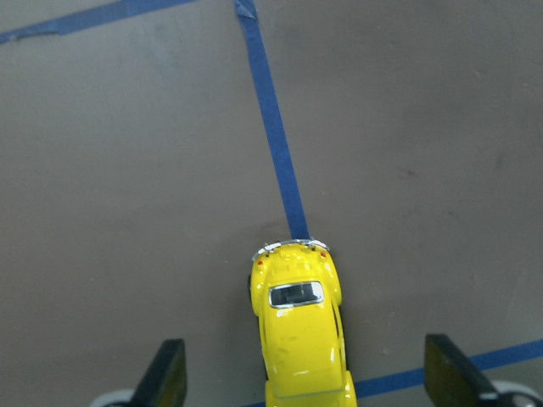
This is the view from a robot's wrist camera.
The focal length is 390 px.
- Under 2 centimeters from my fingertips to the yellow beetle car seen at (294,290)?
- no
